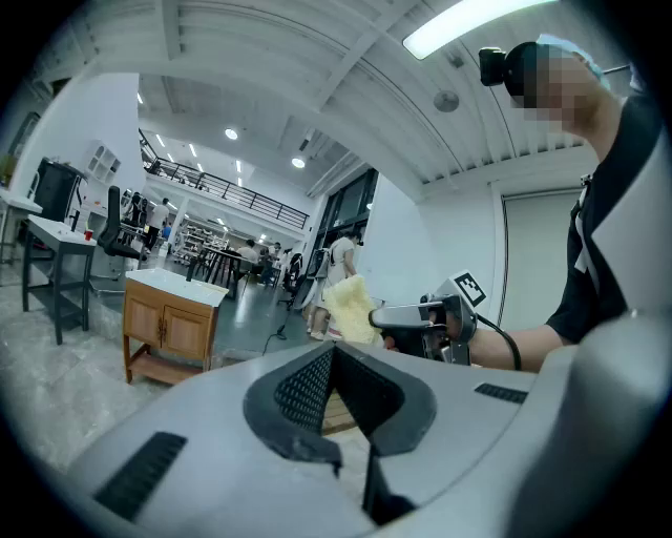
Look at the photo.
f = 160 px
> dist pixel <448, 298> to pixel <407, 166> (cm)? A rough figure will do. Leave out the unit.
243
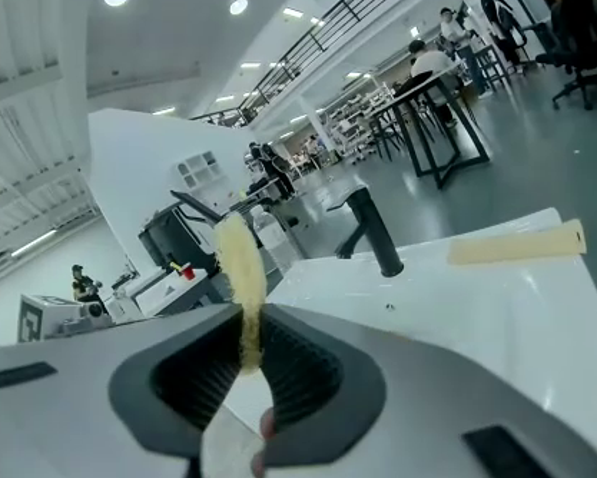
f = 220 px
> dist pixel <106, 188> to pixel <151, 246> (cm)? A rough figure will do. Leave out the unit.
109
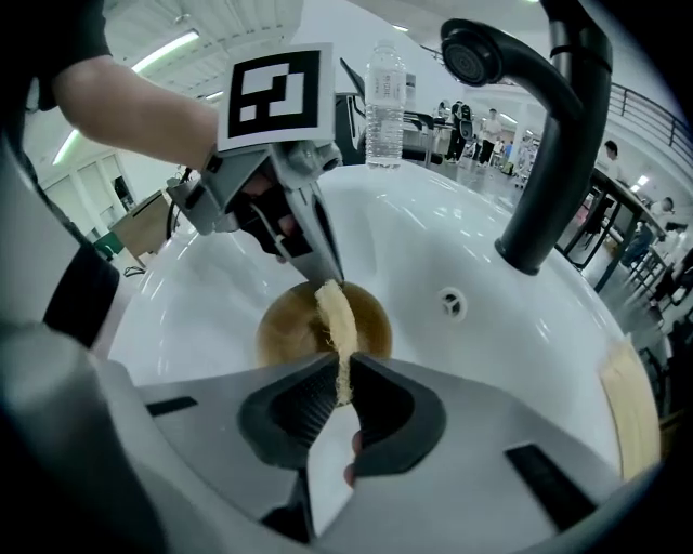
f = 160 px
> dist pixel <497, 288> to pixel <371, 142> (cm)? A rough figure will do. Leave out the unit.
28
